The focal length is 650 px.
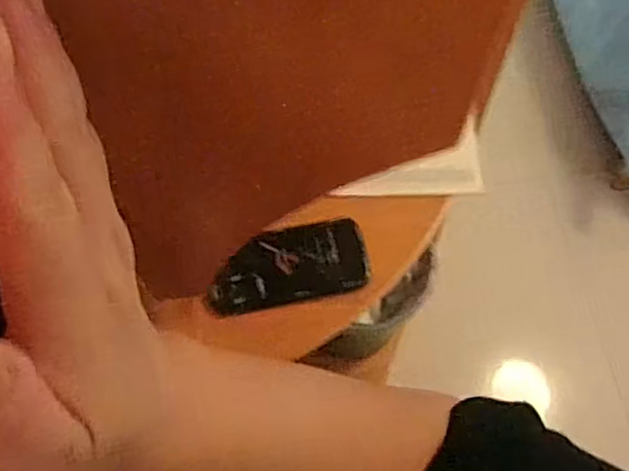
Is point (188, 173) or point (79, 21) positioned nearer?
point (79, 21)

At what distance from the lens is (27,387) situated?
0.490ft

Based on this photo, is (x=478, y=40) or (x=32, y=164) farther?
(x=478, y=40)

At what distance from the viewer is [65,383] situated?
169 millimetres

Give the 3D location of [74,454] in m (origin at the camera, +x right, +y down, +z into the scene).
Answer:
(-0.062, 0.057, 0.169)

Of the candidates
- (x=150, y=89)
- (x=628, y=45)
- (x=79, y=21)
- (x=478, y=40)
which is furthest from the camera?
(x=628, y=45)

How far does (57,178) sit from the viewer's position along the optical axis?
0.156 m

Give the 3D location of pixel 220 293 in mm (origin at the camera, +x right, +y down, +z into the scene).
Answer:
(-93, 58, 645)

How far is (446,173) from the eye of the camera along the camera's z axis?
713 mm

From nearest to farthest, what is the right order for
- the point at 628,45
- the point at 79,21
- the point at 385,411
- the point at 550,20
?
the point at 385,411, the point at 79,21, the point at 628,45, the point at 550,20

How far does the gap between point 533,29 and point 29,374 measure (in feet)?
5.794

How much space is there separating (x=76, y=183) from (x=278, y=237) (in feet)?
1.634

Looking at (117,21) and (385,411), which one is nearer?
(385,411)

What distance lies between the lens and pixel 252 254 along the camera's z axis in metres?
0.655

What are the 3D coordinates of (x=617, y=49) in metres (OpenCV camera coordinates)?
(0.696, -0.427, 1.472)

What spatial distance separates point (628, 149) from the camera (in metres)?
1.455

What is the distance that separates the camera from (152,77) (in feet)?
2.196

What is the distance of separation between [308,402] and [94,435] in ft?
0.386

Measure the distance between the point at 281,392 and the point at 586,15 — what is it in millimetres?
1569

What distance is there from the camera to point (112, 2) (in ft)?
2.028

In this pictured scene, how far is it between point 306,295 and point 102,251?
0.488 m

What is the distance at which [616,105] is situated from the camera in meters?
1.503
